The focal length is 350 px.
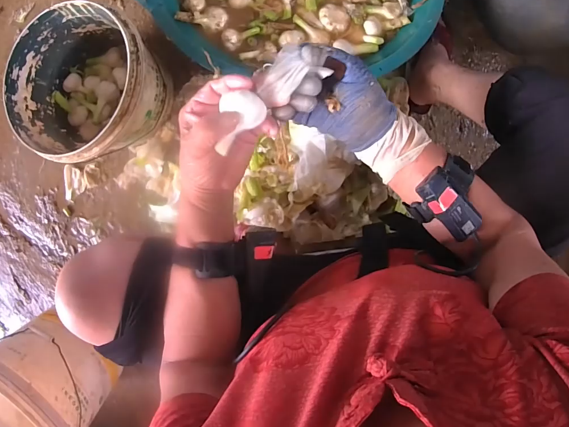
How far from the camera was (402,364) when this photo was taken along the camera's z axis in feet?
0.702

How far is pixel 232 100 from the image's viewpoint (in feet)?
0.919

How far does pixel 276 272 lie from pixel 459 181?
0.714m

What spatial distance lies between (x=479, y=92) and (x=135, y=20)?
2.197 feet

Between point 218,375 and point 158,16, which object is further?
point 158,16

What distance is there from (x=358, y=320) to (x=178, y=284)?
0.584ft

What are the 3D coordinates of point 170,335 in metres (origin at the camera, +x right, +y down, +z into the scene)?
(-0.113, 0.128, 0.330)

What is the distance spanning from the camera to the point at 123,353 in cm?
34.4

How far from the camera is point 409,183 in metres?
0.337

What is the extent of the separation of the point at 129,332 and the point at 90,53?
55.3 centimetres

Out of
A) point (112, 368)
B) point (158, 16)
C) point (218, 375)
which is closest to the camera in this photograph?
point (218, 375)

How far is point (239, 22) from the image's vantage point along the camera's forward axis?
0.521 m

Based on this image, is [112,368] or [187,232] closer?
[187,232]

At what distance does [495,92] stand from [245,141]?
345 millimetres

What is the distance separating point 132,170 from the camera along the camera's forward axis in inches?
26.12

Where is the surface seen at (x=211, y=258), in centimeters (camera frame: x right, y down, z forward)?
(-7.0, 4.4, 33.0)

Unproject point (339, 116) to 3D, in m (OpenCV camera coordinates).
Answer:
(0.052, -0.089, 0.314)

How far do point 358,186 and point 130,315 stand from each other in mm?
406

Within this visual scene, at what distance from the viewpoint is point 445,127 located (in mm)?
657

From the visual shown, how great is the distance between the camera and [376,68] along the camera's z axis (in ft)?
1.585

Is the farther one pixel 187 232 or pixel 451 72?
pixel 451 72

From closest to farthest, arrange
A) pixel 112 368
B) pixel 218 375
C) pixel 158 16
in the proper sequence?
pixel 218 375, pixel 158 16, pixel 112 368

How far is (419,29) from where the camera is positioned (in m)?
0.490
